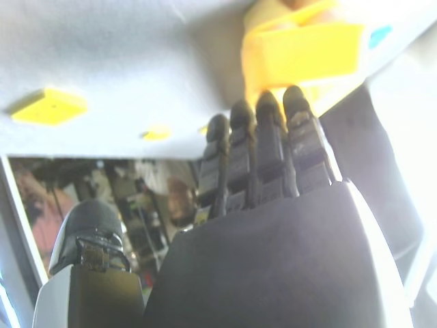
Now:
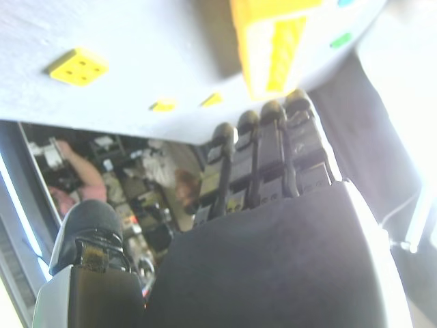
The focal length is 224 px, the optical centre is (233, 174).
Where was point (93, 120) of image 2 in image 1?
[72, 149]
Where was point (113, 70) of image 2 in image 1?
[94, 107]
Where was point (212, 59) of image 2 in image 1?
[213, 94]
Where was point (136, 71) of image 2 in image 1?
[123, 107]
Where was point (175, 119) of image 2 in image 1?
[169, 142]
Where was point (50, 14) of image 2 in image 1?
[5, 59]
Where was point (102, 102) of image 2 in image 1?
[83, 134]
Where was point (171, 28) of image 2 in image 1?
[166, 68]
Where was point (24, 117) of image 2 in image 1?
out of view
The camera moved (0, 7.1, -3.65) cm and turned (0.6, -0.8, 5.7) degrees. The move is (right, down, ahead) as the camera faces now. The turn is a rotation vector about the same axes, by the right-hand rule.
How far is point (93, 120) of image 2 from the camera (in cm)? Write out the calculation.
In image 1: (72, 149)
Lens distortion: small
With the camera's turn undone = (72, 149) rotated by (-0.6, 0.8, -5.7) degrees = (75, 167)
Shift in y = 167 - 120 = 47 px
Pixels from centre = 167 - 174 = -7 px
Depth = (focal length · move down - pixels from centre · move ahead) / shift = (224 · 7.1 - (-7) · (-3.65)) / 47 = (1590.4 - 25.55) / 47 = 1564.85 / 47 = 33.3 cm
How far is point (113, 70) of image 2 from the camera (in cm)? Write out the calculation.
In image 1: (94, 107)
Lens distortion: small
With the camera's turn undone = (94, 107) rotated by (-0.6, 0.8, -5.7) degrees = (93, 124)
Shift in y = 124 - 70 = 54 px
Pixels from centre = 124 - 174 = -50 px
Depth = (focal length · move down - pixels from centre · move ahead) / shift = (224 · 7.1 - (-50) · (-3.65)) / 54 = (1590.4 - 182.5) / 54 = 1407.9 / 54 = 26.1 cm
